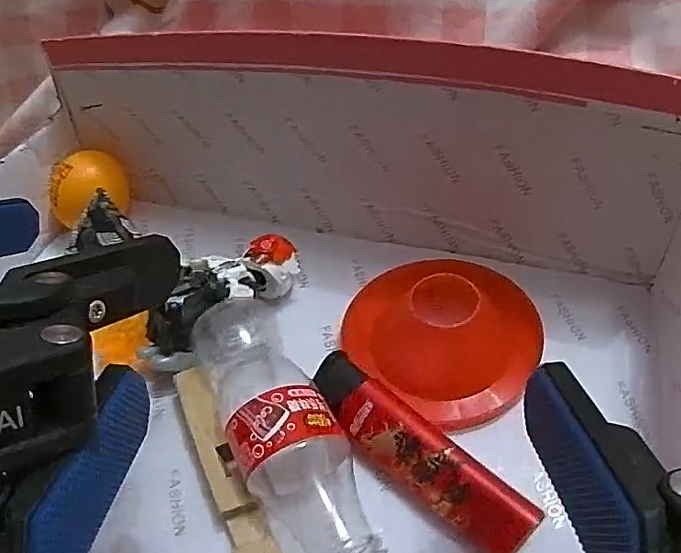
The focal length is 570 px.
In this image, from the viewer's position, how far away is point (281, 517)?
0.141 m

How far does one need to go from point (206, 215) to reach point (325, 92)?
96 millimetres

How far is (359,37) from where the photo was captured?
0.169m

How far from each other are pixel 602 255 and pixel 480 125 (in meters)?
0.071

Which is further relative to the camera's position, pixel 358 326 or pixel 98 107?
pixel 98 107

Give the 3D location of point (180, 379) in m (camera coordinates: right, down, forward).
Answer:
(-0.053, 0.035, 0.180)

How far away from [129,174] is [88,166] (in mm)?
32

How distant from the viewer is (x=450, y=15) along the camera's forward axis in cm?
18.5

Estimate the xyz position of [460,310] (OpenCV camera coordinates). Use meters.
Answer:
(0.038, 0.011, 0.174)

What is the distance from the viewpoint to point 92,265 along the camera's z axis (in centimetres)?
11.9

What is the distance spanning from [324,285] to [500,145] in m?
0.086

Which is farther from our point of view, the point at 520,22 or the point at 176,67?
the point at 176,67

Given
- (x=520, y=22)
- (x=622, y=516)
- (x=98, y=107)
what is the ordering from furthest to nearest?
1. (x=98, y=107)
2. (x=520, y=22)
3. (x=622, y=516)

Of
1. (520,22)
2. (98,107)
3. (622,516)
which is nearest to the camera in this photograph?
(622,516)

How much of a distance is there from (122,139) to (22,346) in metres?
0.192

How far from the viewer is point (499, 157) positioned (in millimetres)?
185

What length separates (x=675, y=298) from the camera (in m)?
0.169

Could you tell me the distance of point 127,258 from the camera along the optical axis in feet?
0.425

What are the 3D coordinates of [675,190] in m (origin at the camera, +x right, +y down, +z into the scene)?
(0.113, -0.026, 0.164)

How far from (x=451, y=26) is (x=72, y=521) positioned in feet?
0.619

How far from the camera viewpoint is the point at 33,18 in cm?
23.6

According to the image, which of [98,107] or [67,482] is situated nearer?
[67,482]

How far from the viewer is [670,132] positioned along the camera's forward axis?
15.0 cm
